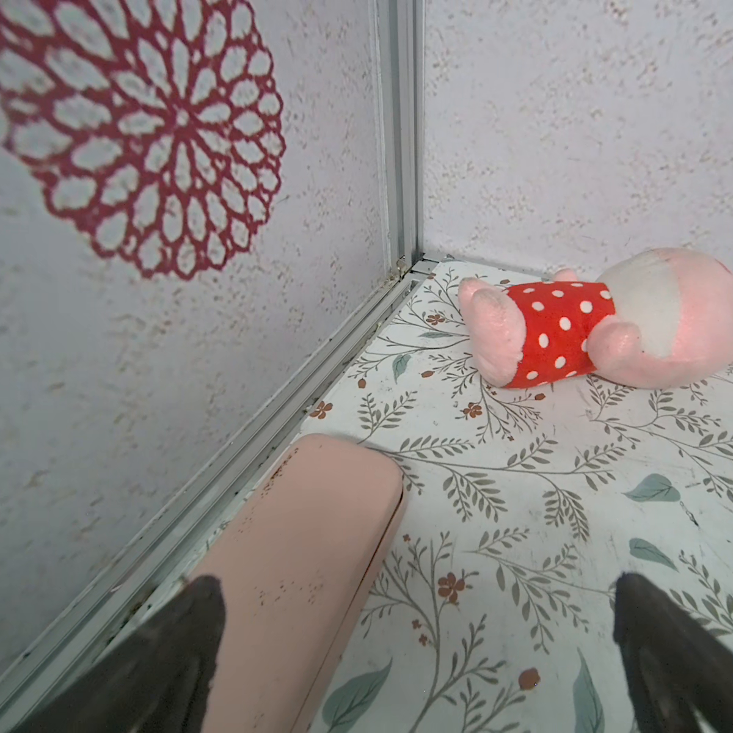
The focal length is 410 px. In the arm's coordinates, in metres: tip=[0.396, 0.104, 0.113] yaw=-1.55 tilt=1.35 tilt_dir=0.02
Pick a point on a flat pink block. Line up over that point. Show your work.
Flat pink block: pixel (303, 557)
Going straight down, the gripper lands at: (424, 726)
Gap right in the picture ≈ -0.053 m
Gap up in the picture ≈ 0.051 m
Picture right, in the arm's axes = (cos(yaw), sin(yaw)) = (cos(-1.55), sin(-1.55)) = (0.021, -1.000)
Picture up, in the arm's axes = (-sin(yaw), cos(yaw)) = (1.000, 0.021)
Move = gap right * picture right + gap up * picture up = -0.053 * (0.021, -1.000) + 0.051 * (1.000, 0.021) = (0.050, 0.054) m
Target = tip + move = (0.396, 0.104) + (0.050, 0.054) = (0.446, 0.158) m
Distance to move = sqrt(0.050^2 + 0.054^2) = 0.074 m
Lined up before the move (within 0.02 m)? 0.074 >= 0.02, so no
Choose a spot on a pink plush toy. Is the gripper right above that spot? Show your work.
Pink plush toy: pixel (602, 324)
Going straight down, the gripper lands at: (424, 726)
Gap right in the picture ≈ 0.116 m
Gap up in the picture ≈ 0.171 m
Picture right, in the arm's axes = (cos(yaw), sin(yaw)) = (cos(-1.55), sin(-1.55)) = (0.021, -1.000)
Picture up, in the arm's axes = (-sin(yaw), cos(yaw)) = (1.000, 0.021)
Move = gap right * picture right + gap up * picture up = 0.116 * (0.021, -1.000) + 0.171 * (1.000, 0.021) = (0.173, -0.112) m
Target = tip + move = (0.396, 0.104) + (0.173, -0.112) = (0.569, -0.008) m
Distance to move = sqrt(0.173^2 + (-0.112)^2) = 0.206 m
Lined up (within 0.02 m)? 0.206 >= 0.02, so no
